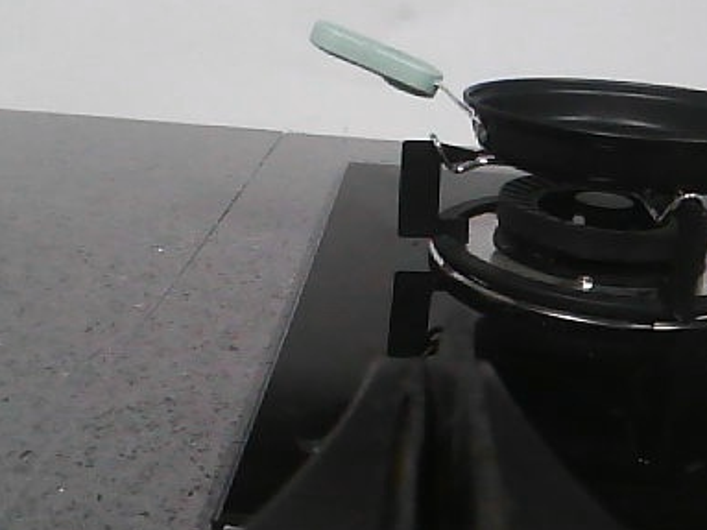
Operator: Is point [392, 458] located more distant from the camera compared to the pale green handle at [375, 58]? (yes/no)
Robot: No
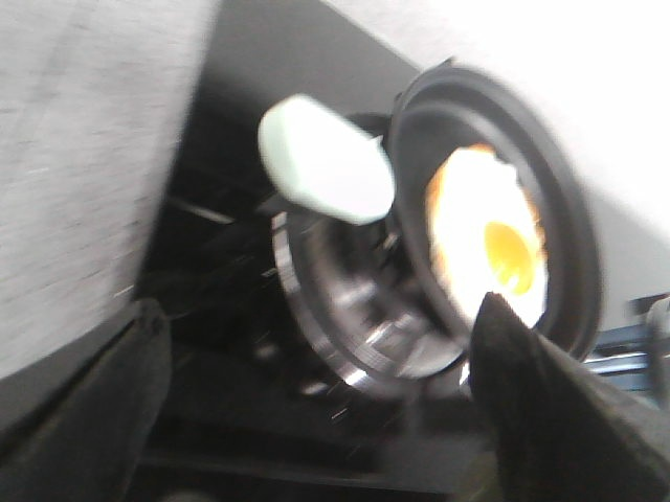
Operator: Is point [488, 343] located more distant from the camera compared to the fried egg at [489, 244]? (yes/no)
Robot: No
